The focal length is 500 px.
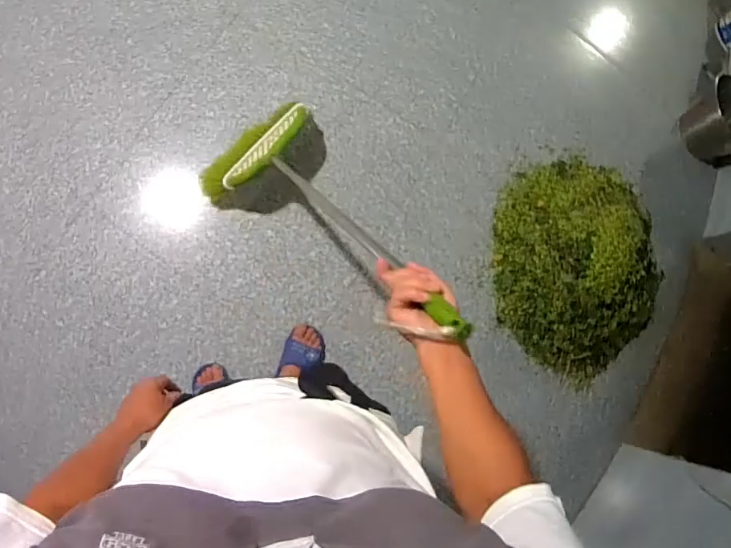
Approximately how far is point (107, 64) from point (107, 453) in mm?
1424

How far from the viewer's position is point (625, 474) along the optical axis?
5.111 ft

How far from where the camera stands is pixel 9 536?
0.253 meters

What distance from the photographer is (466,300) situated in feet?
5.080

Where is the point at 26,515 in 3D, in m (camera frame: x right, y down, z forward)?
(-0.244, 0.202, 0.284)

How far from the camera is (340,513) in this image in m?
0.282

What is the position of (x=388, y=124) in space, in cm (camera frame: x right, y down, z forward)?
(8.2, -47.5, 154.8)

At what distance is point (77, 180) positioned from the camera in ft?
4.435

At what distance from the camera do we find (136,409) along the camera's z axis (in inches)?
23.92

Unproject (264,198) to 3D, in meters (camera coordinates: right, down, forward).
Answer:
(-0.307, -0.229, 1.478)

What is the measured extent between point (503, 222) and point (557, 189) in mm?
242

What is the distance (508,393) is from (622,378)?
0.479m

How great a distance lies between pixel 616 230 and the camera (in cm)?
141.8

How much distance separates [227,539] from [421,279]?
0.430m

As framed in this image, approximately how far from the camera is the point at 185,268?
1.399m

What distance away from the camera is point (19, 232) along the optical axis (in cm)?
129.7
